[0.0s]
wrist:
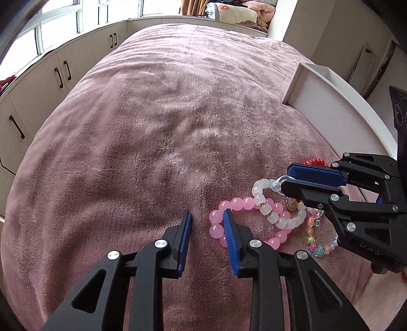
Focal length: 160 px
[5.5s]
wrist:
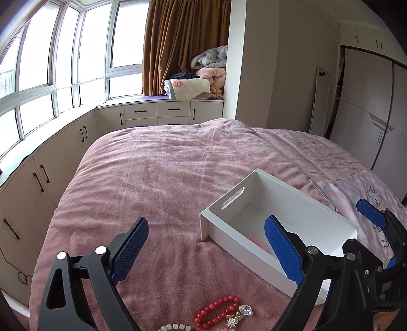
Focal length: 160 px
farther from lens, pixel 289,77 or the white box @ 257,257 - Pixel 289,77.
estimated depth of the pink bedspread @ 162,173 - 18.3 in.
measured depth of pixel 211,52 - 59.8 in.
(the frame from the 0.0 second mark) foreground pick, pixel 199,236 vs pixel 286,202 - Pixel 199,236.
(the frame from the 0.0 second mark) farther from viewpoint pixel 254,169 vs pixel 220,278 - Pixel 254,169.
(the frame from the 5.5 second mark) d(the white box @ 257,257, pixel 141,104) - 65.5 in.
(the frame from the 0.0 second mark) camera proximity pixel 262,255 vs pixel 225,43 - Pixel 262,255.
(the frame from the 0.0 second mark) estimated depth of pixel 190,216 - 4.4 in.
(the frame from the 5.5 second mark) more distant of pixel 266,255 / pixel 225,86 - Pixel 225,86.
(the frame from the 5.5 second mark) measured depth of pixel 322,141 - 38.7 in.
